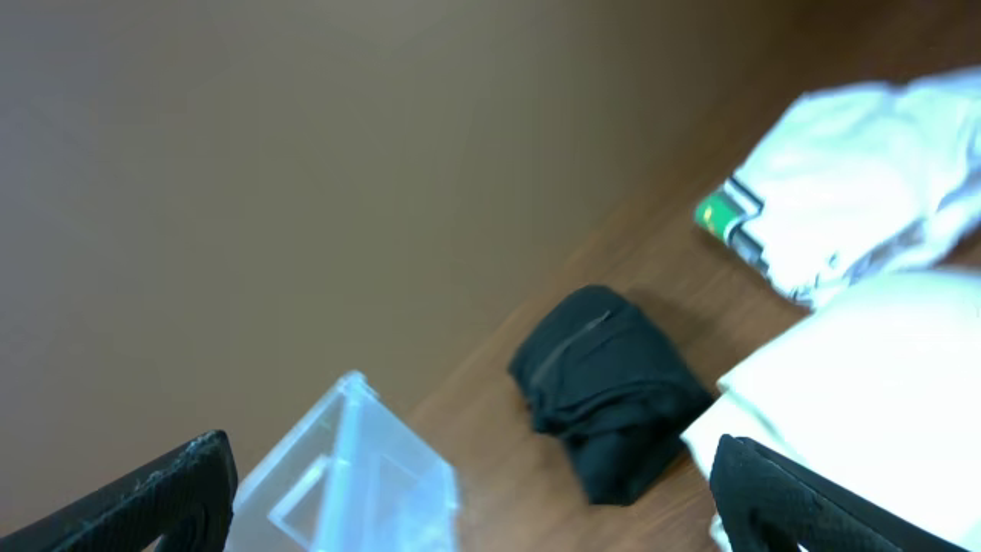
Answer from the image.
Would the left arm have the shorter reach to the white garment at (853, 396), if arms stood at the photo's left and right edges? -> no
Want the white garment at (853, 396) closer to the image centre? Push it from which side, right or left? -> right
